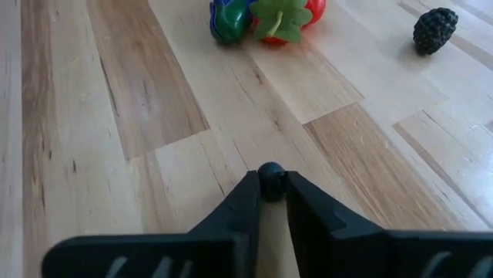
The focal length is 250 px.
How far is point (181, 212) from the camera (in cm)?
10.8
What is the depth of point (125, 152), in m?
0.124
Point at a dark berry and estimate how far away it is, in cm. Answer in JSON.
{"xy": [430, 28], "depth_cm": 15.4}
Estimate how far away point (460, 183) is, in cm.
11.7
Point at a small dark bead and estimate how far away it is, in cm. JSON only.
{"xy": [270, 177], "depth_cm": 10.8}
